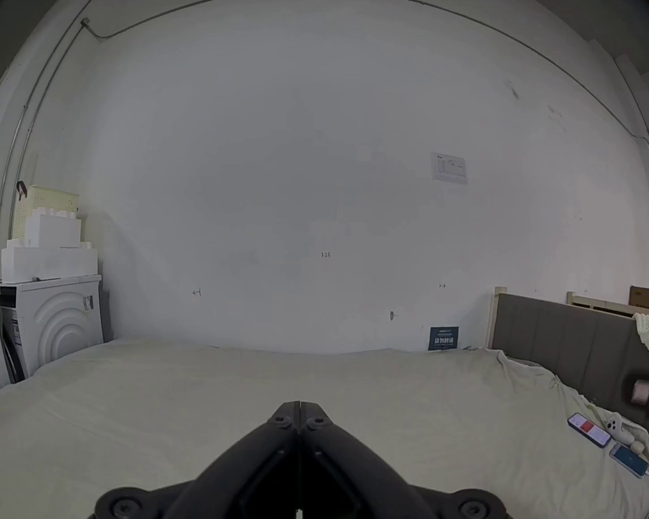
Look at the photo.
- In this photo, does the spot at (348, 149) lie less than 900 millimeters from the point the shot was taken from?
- No.
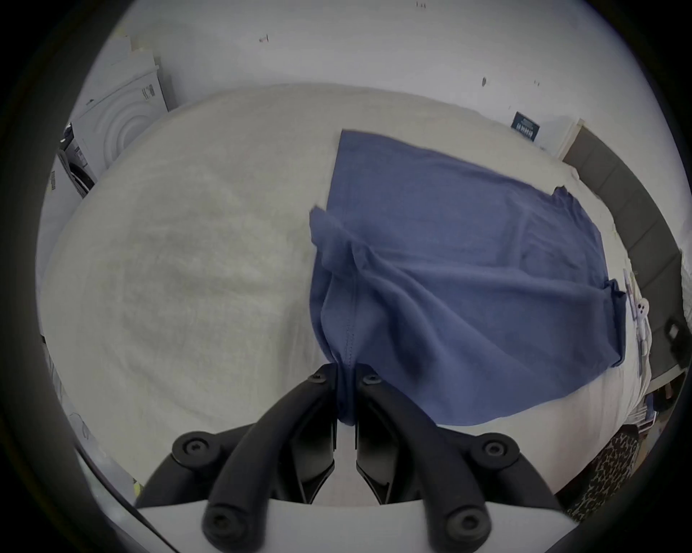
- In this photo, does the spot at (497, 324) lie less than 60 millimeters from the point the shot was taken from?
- No.
